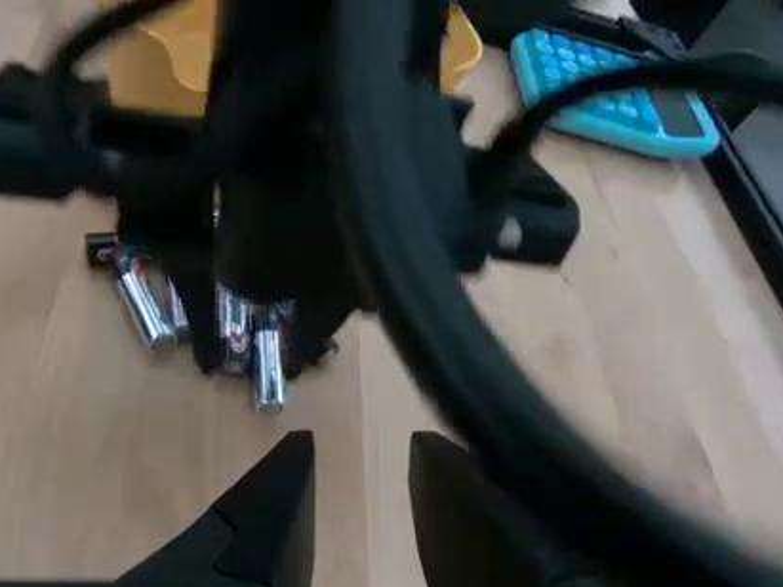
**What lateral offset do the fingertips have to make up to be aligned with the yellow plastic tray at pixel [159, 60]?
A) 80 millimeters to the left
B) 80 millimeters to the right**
A

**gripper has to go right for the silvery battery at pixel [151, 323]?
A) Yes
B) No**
B

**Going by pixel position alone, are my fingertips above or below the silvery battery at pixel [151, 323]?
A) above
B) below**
B

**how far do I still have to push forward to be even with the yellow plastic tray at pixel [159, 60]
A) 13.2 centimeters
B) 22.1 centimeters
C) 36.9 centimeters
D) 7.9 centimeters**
B

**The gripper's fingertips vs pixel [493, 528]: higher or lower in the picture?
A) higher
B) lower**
A

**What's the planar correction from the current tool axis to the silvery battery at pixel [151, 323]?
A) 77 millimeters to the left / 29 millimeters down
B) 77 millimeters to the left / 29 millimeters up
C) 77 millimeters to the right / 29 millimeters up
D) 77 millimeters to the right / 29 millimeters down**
A

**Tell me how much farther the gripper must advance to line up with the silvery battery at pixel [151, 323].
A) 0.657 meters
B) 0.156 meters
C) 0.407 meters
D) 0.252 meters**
B

